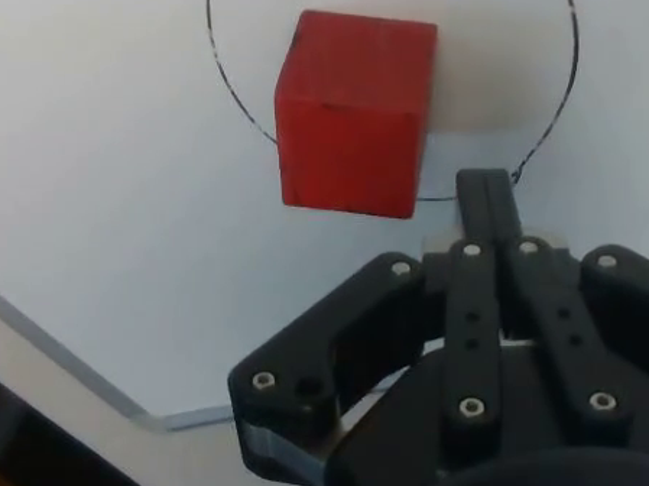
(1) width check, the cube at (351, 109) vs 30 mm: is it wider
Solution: yes
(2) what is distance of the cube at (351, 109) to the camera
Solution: About 277 mm.
